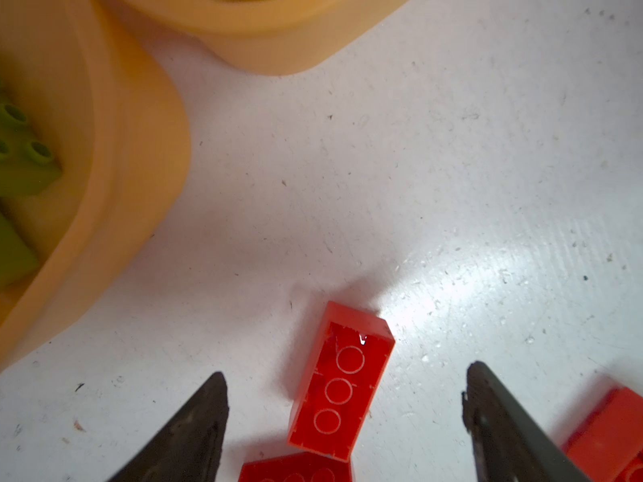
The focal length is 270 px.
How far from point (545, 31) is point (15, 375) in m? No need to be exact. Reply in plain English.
I get 0.31m.
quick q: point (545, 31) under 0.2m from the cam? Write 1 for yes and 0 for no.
1
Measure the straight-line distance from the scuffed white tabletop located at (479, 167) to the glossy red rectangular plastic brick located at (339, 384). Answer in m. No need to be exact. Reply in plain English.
It's about 0.12m.
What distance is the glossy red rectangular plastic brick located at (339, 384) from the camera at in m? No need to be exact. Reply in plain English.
The depth is 0.13m.
